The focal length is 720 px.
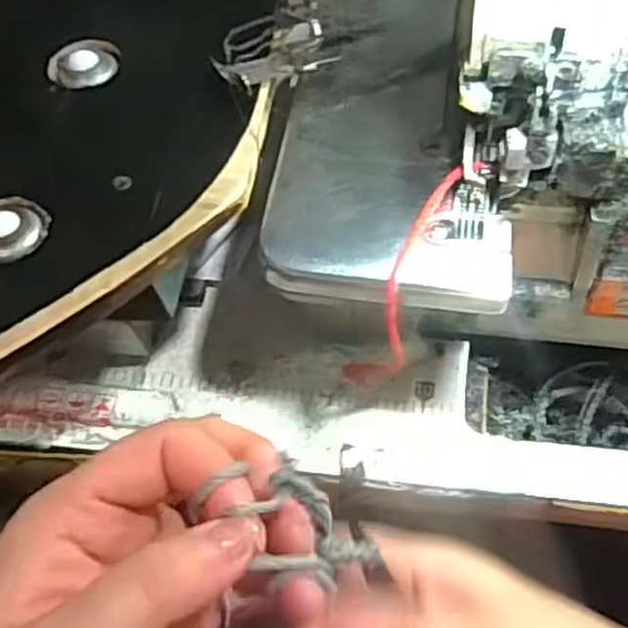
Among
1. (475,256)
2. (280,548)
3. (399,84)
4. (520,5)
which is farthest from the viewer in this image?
(399,84)

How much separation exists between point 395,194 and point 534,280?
0.293ft

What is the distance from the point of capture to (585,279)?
340 mm

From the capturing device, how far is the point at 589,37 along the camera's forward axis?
256 millimetres

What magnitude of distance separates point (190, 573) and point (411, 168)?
0.21 m

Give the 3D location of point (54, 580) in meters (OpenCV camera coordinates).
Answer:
(-0.065, 0.069, 0.205)

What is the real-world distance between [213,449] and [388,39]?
0.836ft

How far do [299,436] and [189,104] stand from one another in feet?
0.57

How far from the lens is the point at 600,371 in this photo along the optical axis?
1.419ft

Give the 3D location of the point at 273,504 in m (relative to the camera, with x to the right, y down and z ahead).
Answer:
(-0.010, 0.054, 0.212)

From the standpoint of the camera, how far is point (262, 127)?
0.35m

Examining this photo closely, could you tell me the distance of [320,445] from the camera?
0.38 meters

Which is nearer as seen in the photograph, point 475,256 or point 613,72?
point 613,72

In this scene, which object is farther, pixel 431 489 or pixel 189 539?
pixel 431 489

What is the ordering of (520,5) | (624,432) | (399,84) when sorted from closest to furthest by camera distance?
1. (520,5)
2. (399,84)
3. (624,432)

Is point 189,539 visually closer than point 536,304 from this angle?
Yes

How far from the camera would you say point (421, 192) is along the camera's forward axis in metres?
0.33

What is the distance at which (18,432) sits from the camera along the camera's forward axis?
40.1cm

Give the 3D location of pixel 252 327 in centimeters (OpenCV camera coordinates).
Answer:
(-3.1, 0.7, 41.4)

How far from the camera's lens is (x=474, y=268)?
31.7 centimetres

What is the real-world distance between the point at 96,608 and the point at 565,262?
25.8cm

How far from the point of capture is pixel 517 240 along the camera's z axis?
0.35 metres

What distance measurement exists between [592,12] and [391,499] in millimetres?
247
